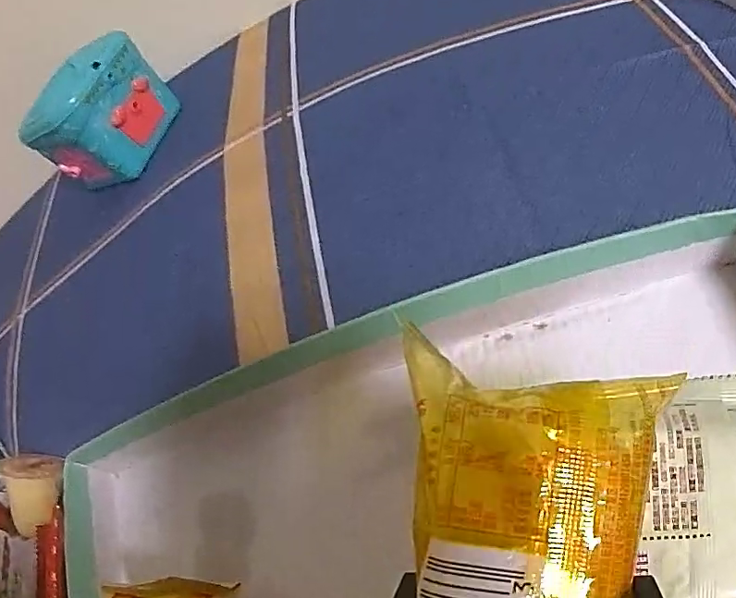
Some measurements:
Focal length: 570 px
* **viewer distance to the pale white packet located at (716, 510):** 4.7 in.
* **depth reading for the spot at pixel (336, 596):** 6.8 in.
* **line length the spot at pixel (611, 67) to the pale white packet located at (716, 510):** 8.1 in.
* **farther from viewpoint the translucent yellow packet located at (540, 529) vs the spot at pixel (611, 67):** The spot at pixel (611, 67).
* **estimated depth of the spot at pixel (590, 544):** 3.4 in.
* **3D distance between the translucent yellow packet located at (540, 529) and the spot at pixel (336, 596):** 4.4 in.
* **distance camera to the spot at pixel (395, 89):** 11.1 in.
